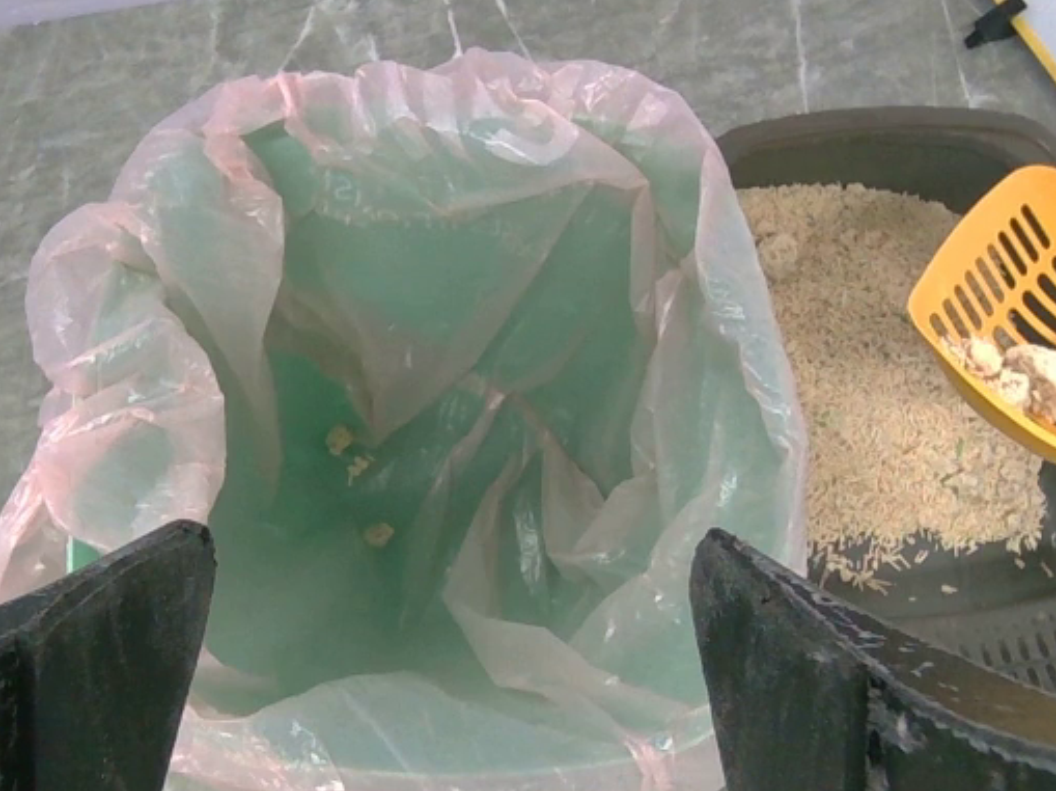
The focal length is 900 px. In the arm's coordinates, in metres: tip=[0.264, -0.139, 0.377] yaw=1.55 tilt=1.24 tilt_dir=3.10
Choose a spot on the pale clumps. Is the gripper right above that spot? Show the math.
Pale clumps: pixel (1046, 368)
Spot straight below the gripper: (427, 692)
Offset right in the image: about 0.230 m
Offset up in the image: about 0.107 m
Image right, in the arm's axes = (cos(yaw), sin(yaw)) = (cos(1.55), sin(1.55)) = (0.021, 1.000)
Image up, in the arm's axes = (-sin(yaw), cos(yaw)) = (-1.000, 0.021)
Move = offset right * image right + offset up * image up = 0.230 * (0.021, 1.000) + 0.107 * (-1.000, 0.021) = (-0.102, 0.232) m
Target = tip + move = (0.264, -0.139) + (-0.102, 0.232) = (0.162, 0.093) m
Distance to move = sqrt((-0.102)^2 + 0.232^2) = 0.253 m
Lined up (within 0.02 m)? 0.253 >= 0.02, so no
